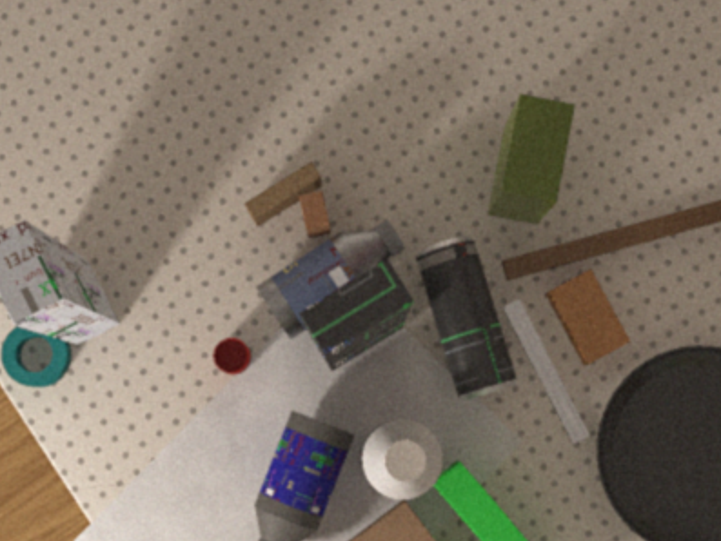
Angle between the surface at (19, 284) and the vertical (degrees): 90 deg
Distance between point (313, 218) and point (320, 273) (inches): 2 inches
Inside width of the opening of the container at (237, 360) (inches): 1 inch
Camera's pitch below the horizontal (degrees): 83 deg
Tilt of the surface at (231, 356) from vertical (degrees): 89 deg
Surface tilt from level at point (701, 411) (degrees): 0 deg
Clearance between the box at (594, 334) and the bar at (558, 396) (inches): 1 inch
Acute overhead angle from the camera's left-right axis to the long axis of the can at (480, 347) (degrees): 73 deg
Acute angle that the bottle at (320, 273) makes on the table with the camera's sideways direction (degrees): 33 deg
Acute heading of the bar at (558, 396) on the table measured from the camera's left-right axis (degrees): 63 deg
